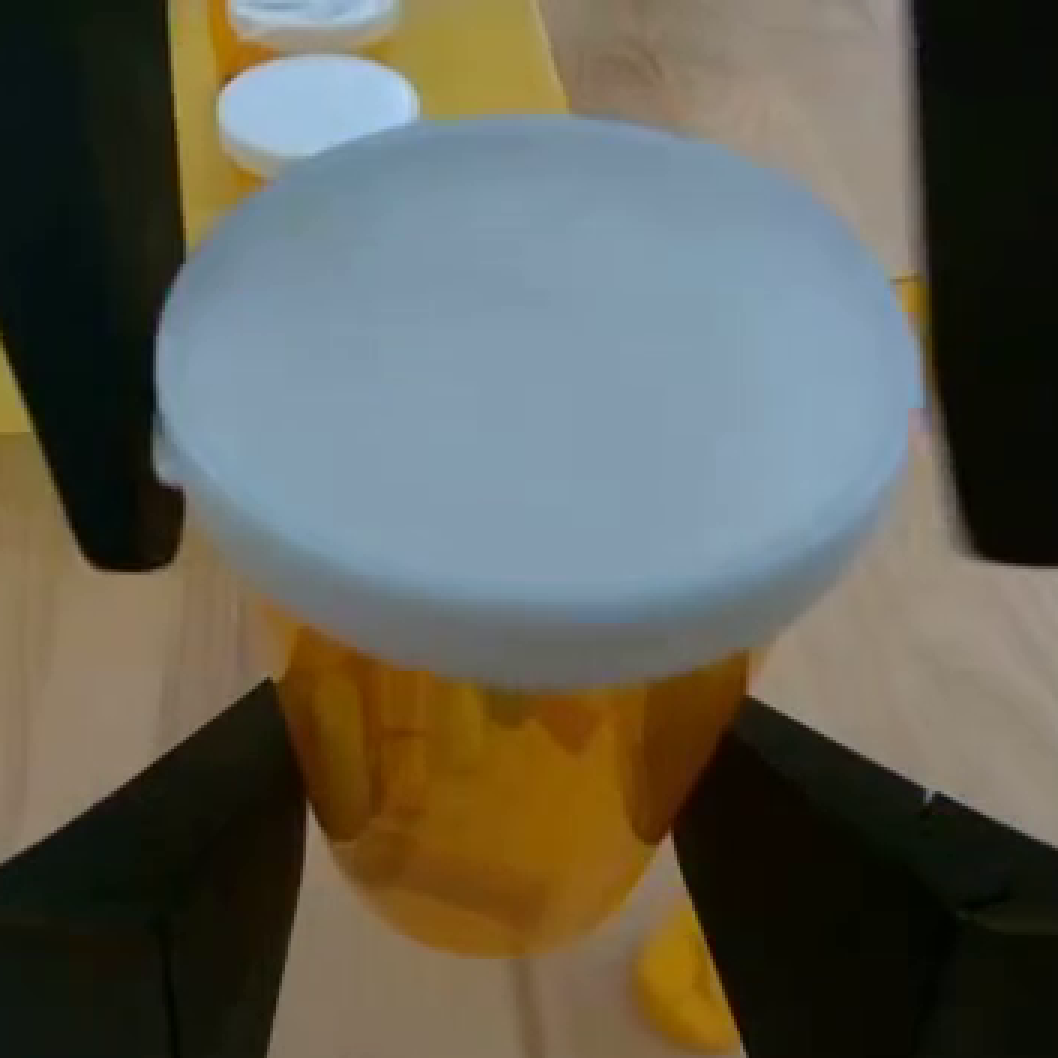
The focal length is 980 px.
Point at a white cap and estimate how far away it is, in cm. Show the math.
Pixel: (537, 355)
Edges: (160, 403), (906, 403)
Apparent size = 906 - 160 = 746 px
Physical size ≈ 4.2 cm
Depth = focal length * physical size / apparent size = 980 * 4.2 / 746 = 5.5 cm
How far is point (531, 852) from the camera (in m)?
0.075
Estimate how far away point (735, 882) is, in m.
0.086
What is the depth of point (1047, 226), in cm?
5.9
